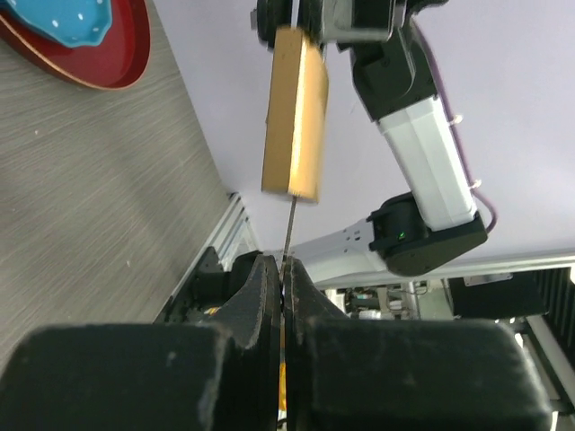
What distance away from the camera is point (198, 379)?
0.101 feet

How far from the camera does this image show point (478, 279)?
3.217 ft

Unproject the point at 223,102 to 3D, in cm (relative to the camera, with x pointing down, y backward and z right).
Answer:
(-24.5, -75.0, -13.9)

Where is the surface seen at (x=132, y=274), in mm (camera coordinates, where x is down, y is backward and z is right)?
(79, -489, -217)

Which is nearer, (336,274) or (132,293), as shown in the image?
(132,293)

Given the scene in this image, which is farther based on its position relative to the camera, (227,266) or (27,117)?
(227,266)

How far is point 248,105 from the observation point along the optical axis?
75.1cm

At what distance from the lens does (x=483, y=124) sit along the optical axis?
0.694 meters

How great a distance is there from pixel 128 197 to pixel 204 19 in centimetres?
40.0

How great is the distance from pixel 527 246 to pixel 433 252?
1.737 feet

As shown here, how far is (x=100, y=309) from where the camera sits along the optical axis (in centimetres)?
42.6

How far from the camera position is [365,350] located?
32 millimetres

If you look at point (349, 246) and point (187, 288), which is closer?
point (349, 246)

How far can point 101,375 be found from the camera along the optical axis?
0.031 m

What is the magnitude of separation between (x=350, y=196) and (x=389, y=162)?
117 millimetres

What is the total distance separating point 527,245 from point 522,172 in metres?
0.193

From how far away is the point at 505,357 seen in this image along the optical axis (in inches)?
1.27
